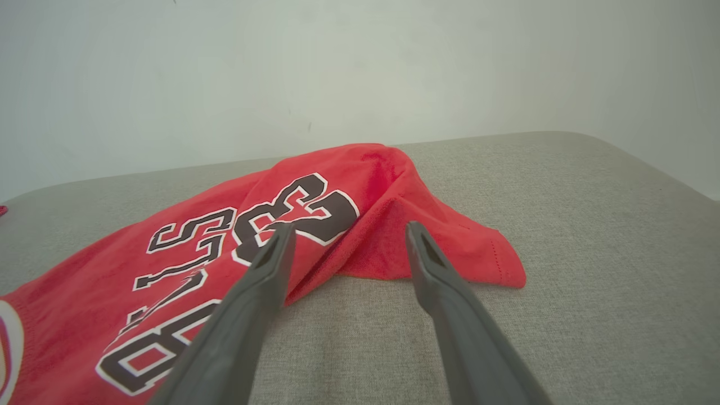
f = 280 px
Operator: 27 centimeters: is the garment at column 388, row 247 farther than that from the camera? (Y/N)
Robot: N
Operator: 30 centimeters: is the point at column 72, row 179 farther than that from the camera? (Y/N)
Robot: Y
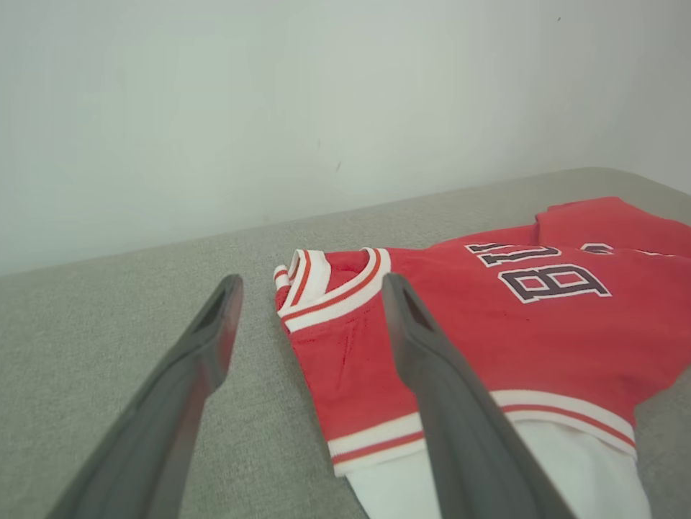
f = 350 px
Operator: 25 centimeters: is the point at column 114, row 210 farther than that from the camera? (Y/N)
Robot: Y
Operator: 10 centimeters: is the jersey at column 530, row 324 farther than that from the camera? (Y/N)
Robot: Y
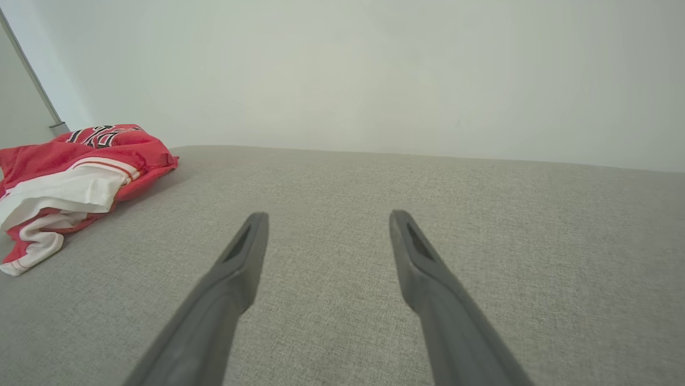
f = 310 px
Operator: 20 centimeters: is the point at column 517, row 111 farther than that from the camera? (Y/N)
Robot: Y
Operator: 70 centimeters: is the garment at column 75, row 179 farther than that from the camera? (Y/N)
Robot: N
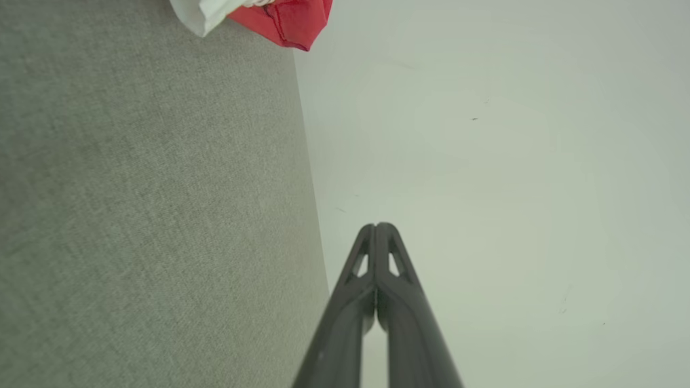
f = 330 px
Operator: 10 centimeters: is the garment at column 290, row 7 farther than that from the camera? (Y/N)
Robot: Y
Operator: 30 centimeters: is the point at column 110, row 30 farther than that from the camera? (Y/N)
Robot: N
